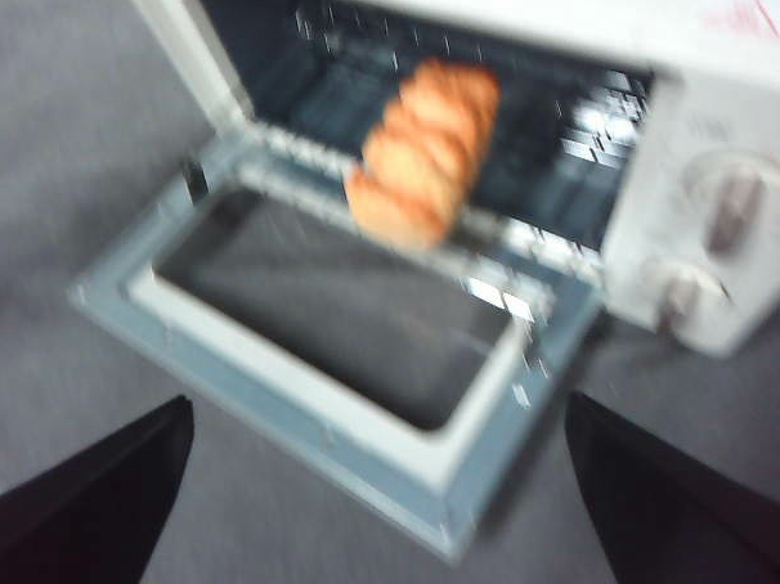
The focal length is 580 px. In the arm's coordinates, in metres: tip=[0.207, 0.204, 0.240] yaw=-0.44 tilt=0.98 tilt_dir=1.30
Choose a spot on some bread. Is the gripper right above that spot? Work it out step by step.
Bread: at (422, 152)
Going straight down, the gripper lands at: (478, 561)
Error right in the picture ≈ 0.000 m
Error up in the picture ≈ 0.164 m
Picture right, in the arm's axes = (cos(yaw), sin(yaw)) = (cos(-0.44), sin(-0.44)) = (0.905, -0.426)
Picture up, in the arm's axes = (-sin(yaw), cos(yaw)) = (0.426, 0.905)
Move = error right × picture right + error up × picture up = 0.000 × (0.905, -0.426) + 0.164 × (0.426, 0.905) = (0.070, 0.148) m
Target = tip + move = (0.207, 0.204) + (0.070, 0.148) = (0.277, 0.352) m
Length of the move = √(0.070² + 0.148²) = 0.164 m
Lined up (within 0.02 m)? 0.164 ≥ 0.02, so no
